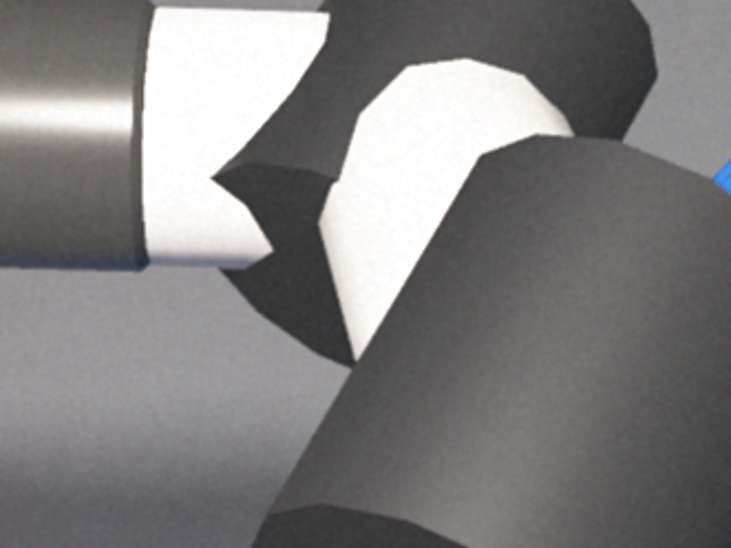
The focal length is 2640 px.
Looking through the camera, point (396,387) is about 50cm away.
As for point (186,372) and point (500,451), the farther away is point (186,372).
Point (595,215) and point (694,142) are 156cm apart.
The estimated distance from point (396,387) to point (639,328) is 5cm.
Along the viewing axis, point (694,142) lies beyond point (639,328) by 155cm.
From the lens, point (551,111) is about 63cm away.
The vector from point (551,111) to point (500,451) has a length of 17cm.
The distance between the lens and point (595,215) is 51cm.
